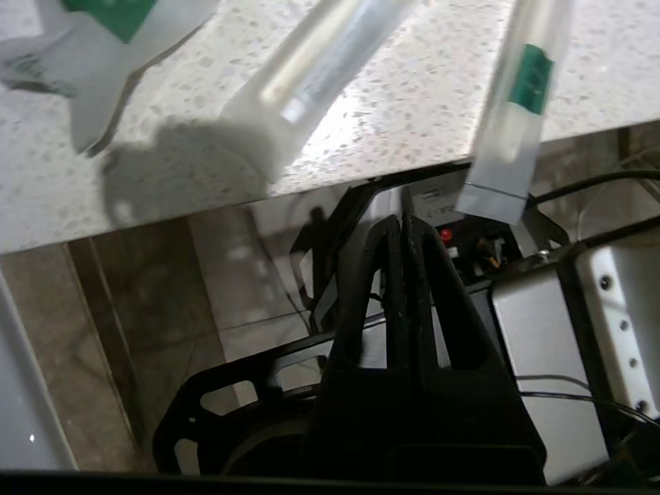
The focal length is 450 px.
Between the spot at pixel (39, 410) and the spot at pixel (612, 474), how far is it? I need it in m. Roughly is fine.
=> 0.57 meters
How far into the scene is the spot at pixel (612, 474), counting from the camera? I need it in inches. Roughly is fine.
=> 13 inches
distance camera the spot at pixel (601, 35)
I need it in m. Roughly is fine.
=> 0.23 meters
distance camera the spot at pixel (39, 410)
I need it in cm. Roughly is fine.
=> 50 centimeters
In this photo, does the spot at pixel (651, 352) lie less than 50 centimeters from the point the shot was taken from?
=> yep
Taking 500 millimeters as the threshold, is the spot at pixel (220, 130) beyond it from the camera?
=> nope
